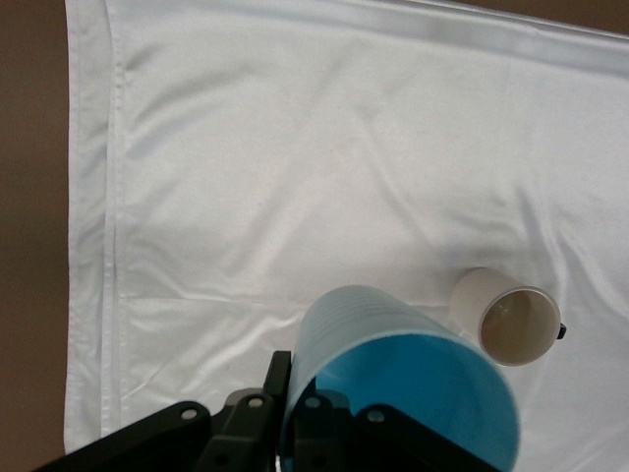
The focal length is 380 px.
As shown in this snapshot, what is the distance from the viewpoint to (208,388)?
1.599 feet

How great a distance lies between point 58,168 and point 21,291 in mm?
154

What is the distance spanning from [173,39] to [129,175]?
152 mm

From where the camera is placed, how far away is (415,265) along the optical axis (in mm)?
475

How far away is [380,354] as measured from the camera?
0.21 m

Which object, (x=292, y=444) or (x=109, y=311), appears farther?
(x=109, y=311)

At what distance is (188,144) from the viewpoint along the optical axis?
421 millimetres

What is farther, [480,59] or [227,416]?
[480,59]

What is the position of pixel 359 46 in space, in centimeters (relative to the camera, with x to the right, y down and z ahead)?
(4.6, -21.2, 41.4)

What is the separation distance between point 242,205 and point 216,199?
30mm

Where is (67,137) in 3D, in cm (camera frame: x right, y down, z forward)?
(-27.3, -11.2, 41.1)

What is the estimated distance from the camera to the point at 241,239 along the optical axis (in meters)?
0.45

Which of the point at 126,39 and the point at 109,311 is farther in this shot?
the point at 109,311

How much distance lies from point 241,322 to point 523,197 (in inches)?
14.98

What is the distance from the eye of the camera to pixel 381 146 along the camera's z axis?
1.442 ft

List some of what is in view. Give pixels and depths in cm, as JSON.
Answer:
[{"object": "tapered blue cup", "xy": [403, 383], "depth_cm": 19.6}]

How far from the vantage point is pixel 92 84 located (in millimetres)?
401

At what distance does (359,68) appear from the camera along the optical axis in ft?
1.38
